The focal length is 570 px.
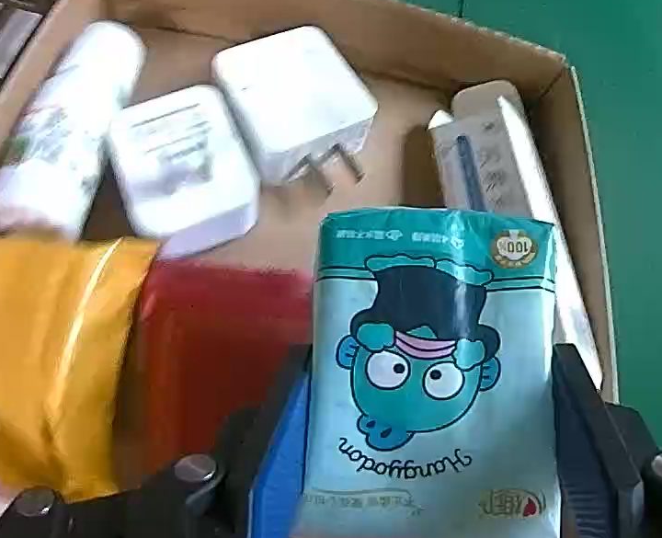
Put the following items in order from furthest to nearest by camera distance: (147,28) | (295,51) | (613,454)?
(147,28)
(295,51)
(613,454)

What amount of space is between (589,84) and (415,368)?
22.0cm

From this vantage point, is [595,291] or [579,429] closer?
[579,429]

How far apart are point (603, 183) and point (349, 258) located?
0.167 meters

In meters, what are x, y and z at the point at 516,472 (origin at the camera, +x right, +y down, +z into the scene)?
(0.033, 0.039, 0.098)

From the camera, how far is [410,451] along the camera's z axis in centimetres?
10.2

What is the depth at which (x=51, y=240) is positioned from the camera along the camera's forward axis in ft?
0.515

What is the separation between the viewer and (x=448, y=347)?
0.110 metres

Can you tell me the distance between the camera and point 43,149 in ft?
0.513

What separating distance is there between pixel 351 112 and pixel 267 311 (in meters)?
0.077

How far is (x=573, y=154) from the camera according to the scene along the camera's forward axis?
0.196 m

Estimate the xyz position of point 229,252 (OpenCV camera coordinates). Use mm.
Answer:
(-35, -5, 192)

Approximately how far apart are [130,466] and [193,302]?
54 millimetres

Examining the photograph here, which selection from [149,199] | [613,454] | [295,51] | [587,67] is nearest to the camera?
[613,454]

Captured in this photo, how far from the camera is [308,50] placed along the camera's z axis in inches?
7.83

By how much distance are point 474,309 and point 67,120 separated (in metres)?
0.136

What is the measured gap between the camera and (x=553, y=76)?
0.213 metres

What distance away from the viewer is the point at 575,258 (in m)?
0.182

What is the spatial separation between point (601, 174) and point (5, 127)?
24.5cm

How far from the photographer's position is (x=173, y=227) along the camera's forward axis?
0.536 feet

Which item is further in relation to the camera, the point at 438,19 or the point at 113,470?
the point at 438,19

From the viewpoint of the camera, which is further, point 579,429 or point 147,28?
point 147,28

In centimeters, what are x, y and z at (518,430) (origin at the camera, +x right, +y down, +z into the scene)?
(3.5, 3.2, 10.1)
